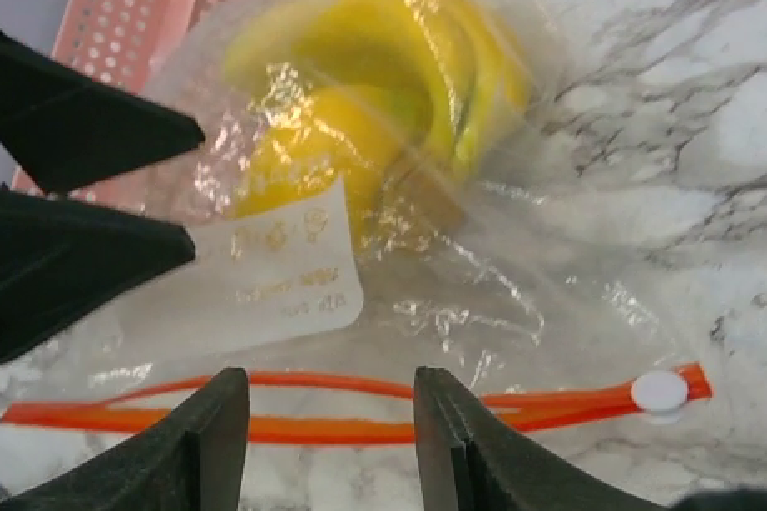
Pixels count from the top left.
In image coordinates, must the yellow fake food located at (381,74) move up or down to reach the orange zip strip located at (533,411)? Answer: down
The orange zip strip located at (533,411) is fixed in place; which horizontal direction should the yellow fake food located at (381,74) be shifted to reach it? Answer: right
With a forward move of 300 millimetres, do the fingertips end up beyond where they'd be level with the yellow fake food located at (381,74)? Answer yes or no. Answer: yes
